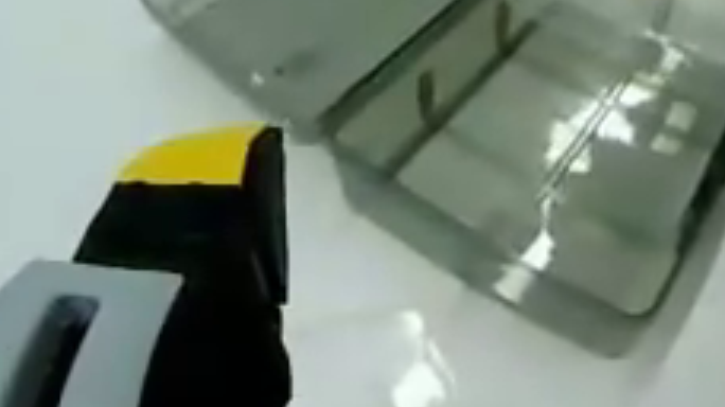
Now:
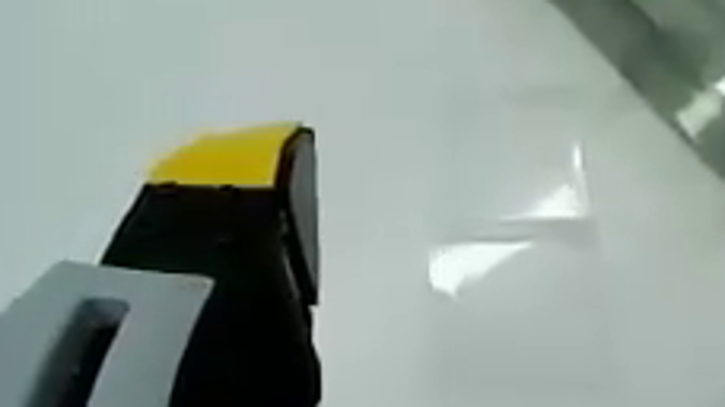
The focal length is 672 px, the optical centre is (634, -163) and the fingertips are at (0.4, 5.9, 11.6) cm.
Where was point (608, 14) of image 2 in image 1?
[418, 219]
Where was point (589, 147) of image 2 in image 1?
[450, 349]
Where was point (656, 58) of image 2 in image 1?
[483, 256]
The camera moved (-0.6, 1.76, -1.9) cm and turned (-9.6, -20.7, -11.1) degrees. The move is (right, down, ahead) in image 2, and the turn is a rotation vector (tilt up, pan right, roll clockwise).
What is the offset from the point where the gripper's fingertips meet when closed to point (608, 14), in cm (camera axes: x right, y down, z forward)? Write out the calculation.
Match in image 1: (418, 219)
Lens distortion: too large to triangulate
Depth ≈ 21.4 cm
Right of the camera ≈ -0.9 cm
Down from the camera ≈ 5.8 cm
Offset = (right, down, depth) - fingertips = (-0.9, 5.8, 21.4) - (0.4, 5.9, 11.6) = (-1.3, -0.1, 9.8) cm
Between the fingers? no
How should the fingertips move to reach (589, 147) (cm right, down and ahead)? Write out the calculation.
Match in image 1: (450, 349)
Lens distortion: too large to triangulate
Depth ≈ 21.0 cm
Right of the camera ≈ -1.5 cm
Down from the camera ≈ 10.5 cm
Offset = (right, down, depth) - fingertips = (-1.5, 10.5, 21.0) - (0.4, 5.9, 11.6) = (-1.9, 4.6, 9.4) cm
Between the fingers? no
